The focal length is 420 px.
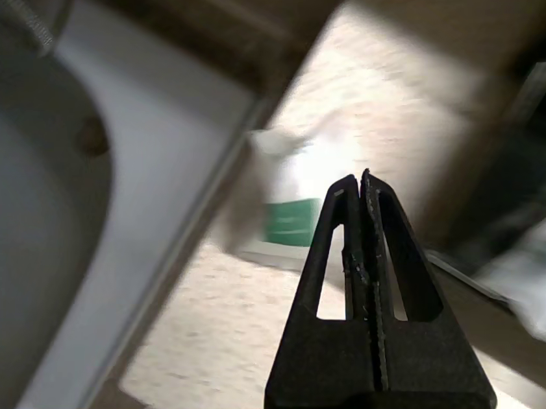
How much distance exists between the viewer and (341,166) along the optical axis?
0.802ft

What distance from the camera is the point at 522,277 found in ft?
0.582

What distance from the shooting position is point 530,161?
21.9cm

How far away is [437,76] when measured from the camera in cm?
23.7

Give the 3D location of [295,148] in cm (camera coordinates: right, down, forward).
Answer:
(1.3, -3.2, 24.1)

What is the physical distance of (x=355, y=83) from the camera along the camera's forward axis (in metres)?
0.245

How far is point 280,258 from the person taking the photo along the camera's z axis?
25.2 cm

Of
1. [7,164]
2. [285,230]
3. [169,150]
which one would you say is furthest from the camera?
[7,164]

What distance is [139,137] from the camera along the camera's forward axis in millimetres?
514

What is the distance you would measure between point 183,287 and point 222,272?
0.026 metres

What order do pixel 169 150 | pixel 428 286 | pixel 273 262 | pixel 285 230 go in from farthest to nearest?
pixel 169 150, pixel 273 262, pixel 285 230, pixel 428 286

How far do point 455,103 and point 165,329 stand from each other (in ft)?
0.718

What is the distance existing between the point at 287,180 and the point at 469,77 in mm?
125

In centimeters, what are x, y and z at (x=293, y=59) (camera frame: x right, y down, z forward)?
(2.6, -17.4, 51.2)

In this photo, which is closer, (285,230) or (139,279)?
(285,230)

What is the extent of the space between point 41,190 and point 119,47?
1.632 ft

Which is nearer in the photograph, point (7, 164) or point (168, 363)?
point (168, 363)

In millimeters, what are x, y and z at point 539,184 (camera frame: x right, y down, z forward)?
(147, -11, 218)

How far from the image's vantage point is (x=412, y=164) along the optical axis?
0.239m

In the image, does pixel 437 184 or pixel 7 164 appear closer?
pixel 437 184

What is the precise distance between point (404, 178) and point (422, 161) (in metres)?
0.015

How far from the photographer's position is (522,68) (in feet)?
0.747

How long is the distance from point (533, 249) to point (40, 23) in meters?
0.585
